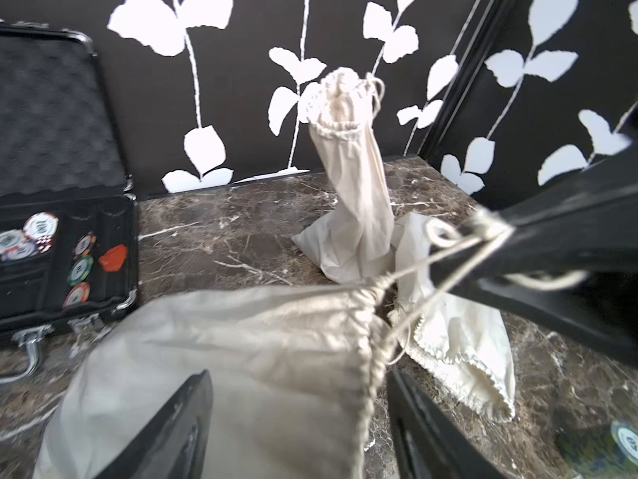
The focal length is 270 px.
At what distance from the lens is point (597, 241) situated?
8.0cm

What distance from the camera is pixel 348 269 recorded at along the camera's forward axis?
39.4 centimetres

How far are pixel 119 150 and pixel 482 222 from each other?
0.478 metres

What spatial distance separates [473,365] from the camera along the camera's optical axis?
0.931 ft

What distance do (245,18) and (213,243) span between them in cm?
33.9

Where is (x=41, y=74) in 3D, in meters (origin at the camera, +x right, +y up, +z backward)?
(-0.334, 0.185, -0.291)

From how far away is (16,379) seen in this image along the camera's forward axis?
0.849ft

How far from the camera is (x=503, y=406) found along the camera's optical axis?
0.907 feet

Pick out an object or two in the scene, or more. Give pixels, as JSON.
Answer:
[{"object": "cord", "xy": [437, 257]}]

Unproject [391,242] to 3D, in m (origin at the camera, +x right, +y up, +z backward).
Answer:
(0.094, -0.003, -0.364)

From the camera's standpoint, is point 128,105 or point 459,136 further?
point 459,136

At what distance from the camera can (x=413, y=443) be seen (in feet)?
0.270

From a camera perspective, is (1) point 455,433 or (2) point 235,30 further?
(2) point 235,30

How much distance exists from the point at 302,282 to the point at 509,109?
2.165ft

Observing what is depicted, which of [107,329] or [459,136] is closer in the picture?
[107,329]

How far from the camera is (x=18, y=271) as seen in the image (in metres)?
0.320

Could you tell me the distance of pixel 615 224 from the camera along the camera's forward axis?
79mm

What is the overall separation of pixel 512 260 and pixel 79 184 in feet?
1.750
